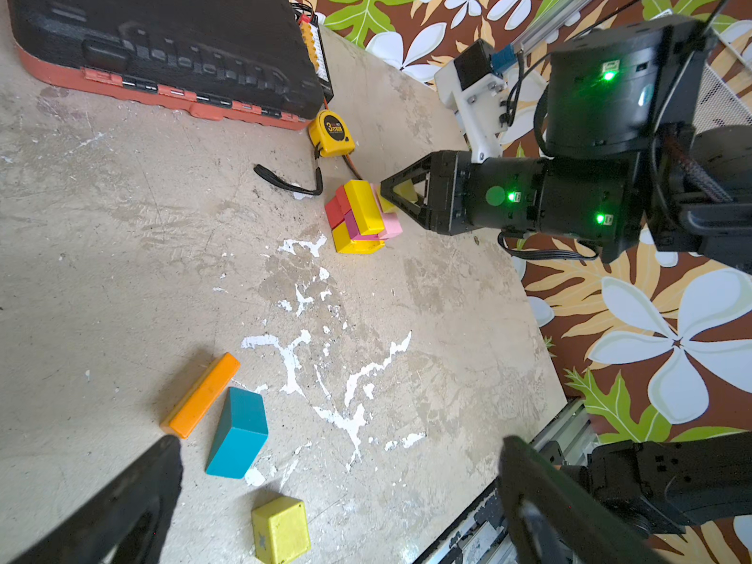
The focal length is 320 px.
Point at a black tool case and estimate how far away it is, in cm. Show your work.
Pixel: (190, 51)
Opposite edges: (21, 59), (310, 59)
Span in pixels = 310 - 21 = 289 px
Real span ≈ 26.0 cm
Distance from the camera = focal length * real span / span in pixels = 320 * 26.0 / 289 = 28.8 cm
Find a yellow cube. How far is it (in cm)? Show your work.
Pixel: (280, 519)
Opposite edges: (253, 533), (307, 527)
Span in pixels = sqrt((307 - 253)^2 + (533 - 527)^2) = 54 px
Real span ≈ 3.9 cm
Distance from the camera = focal length * real span / span in pixels = 320 * 3.9 / 54 = 23.1 cm
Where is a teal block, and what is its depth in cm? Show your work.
Pixel: (242, 433)
Opposite edges: (216, 429), (264, 442)
Span in pixels = sqrt((264 - 216)^2 + (442 - 429)^2) = 50 px
Real span ≈ 3.6 cm
Distance from the camera = focal length * real span / span in pixels = 320 * 3.6 / 50 = 23.0 cm
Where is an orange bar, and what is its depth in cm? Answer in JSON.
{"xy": [181, 421], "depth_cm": 20.8}
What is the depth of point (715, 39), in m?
0.159
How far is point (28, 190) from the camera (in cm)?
22.2
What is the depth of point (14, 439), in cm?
18.1
